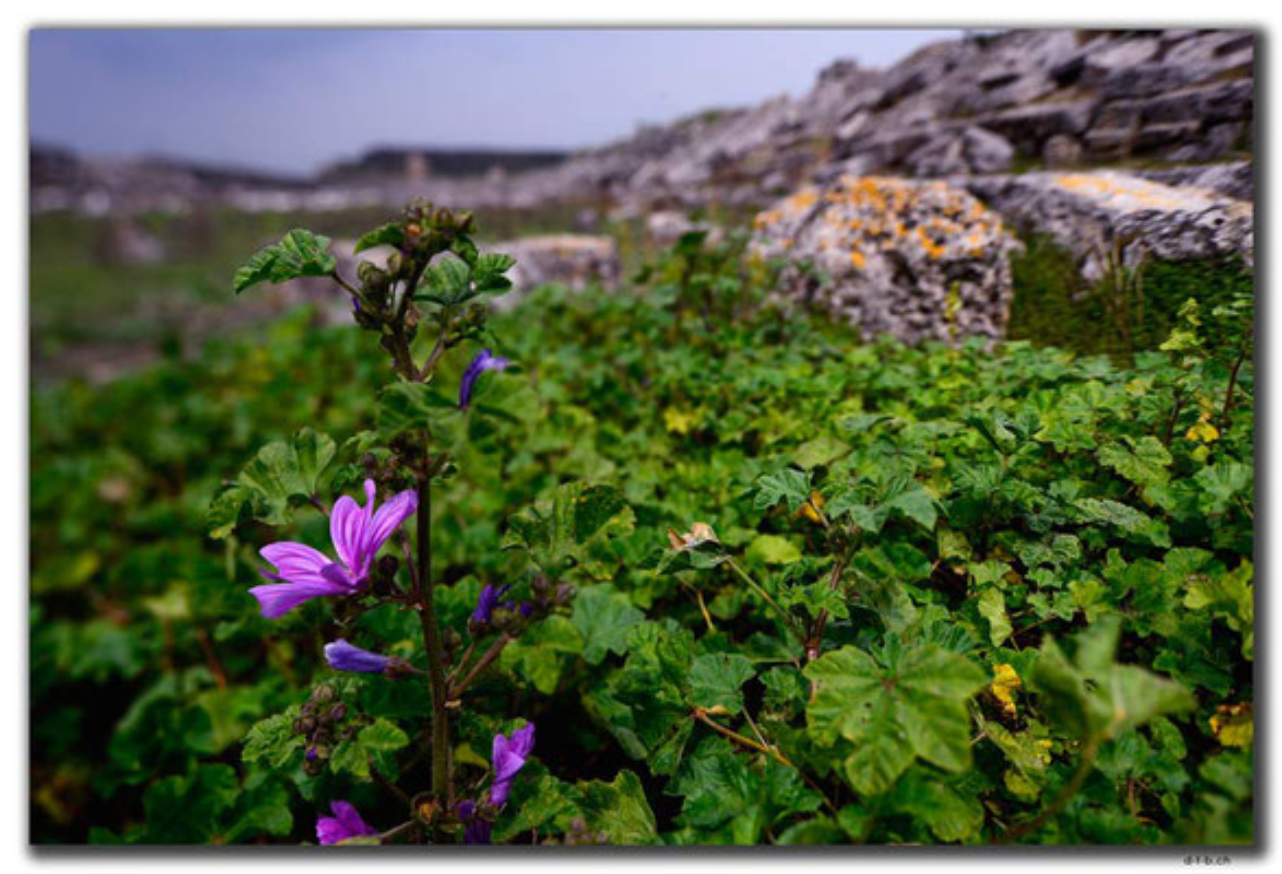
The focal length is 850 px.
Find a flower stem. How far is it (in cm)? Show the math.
Location: (435, 643)
Edges: (426, 438), (444, 800)
Apparent size = sqrt((444 - 426)^2 + (800 - 438)^2) = 362 px
True size: about 18.5 cm
Distance from the camera = focal length * true size / apparent size = 850 * 18.5 / 362 = 43.4 cm
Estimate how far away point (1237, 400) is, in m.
0.515
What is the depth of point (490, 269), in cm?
38.6
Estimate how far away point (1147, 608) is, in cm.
44.3
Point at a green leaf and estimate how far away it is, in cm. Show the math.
Location: (894, 709)
Edges: (806, 709), (964, 709)
Apparent size = 964 - 806 = 158 px
True size: about 6.9 cm
Distance from the camera = focal length * true size / apparent size = 850 * 6.9 / 158 = 37.1 cm
